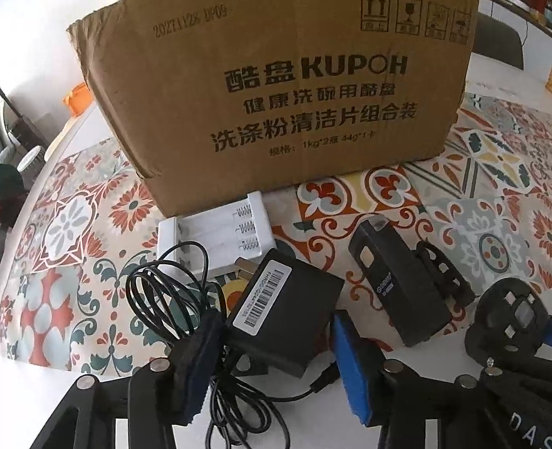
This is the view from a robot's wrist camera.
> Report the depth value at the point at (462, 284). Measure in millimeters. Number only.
124
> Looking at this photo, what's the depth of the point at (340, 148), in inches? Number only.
6.7
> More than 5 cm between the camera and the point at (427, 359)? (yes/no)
Yes
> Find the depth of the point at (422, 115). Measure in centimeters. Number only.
15.6
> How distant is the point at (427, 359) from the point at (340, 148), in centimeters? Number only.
14.2
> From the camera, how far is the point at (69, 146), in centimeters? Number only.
32.3
